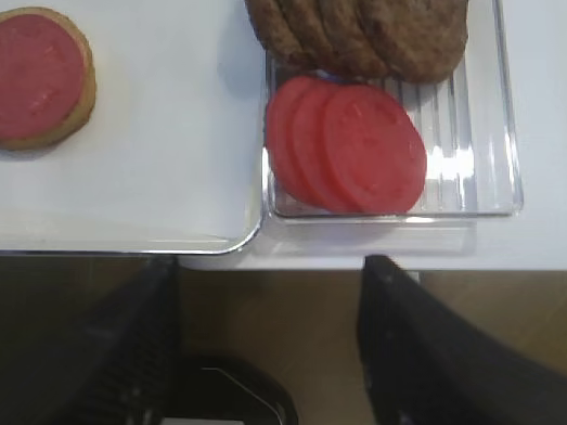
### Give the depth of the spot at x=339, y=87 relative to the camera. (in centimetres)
Estimated at 30cm.

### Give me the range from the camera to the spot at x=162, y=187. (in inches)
About 13in from the camera.

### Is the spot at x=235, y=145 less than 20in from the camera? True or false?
True.

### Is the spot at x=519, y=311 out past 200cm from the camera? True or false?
False.

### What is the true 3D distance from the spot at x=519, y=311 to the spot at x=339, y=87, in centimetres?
About 81cm.

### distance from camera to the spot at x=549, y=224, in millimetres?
Depth: 325mm.

